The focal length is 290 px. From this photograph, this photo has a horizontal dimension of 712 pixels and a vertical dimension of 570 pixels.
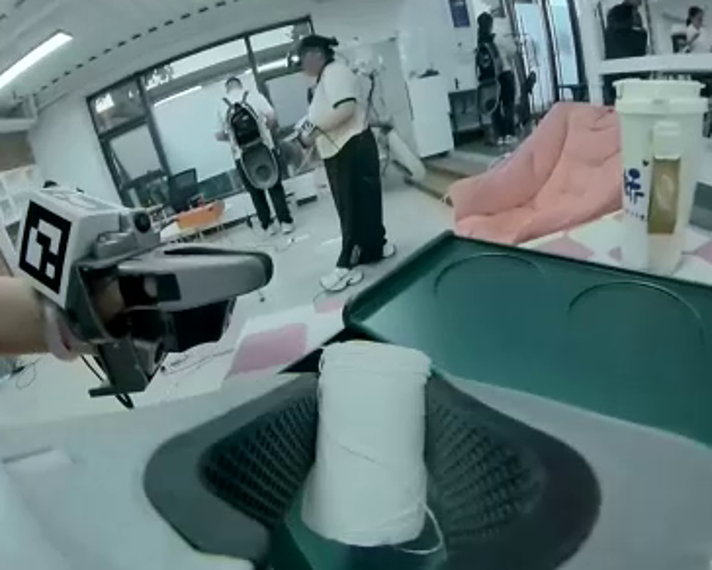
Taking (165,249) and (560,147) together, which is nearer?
(165,249)

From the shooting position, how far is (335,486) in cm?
9.4

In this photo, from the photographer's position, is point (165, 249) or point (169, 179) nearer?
point (165, 249)

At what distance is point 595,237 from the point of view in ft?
1.055

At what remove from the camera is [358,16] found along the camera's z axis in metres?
2.935

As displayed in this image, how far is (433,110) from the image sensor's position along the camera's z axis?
3.283m

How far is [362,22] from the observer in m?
2.982

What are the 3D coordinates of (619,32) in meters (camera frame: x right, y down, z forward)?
(1.744, -1.583, 1.067)

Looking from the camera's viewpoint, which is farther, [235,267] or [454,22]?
[454,22]

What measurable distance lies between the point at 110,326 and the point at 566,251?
1.545 ft

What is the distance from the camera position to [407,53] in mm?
3231

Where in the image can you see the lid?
(664, 100)

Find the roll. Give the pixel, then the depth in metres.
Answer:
(366,439), 0.096 metres

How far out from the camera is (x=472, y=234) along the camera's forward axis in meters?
1.157

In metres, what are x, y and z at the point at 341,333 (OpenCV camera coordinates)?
(-0.011, 0.037, 0.227)

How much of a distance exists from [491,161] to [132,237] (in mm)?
3357

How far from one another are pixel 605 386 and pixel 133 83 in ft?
17.482

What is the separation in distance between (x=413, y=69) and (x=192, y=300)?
433.6 cm

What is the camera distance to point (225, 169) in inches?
156.92
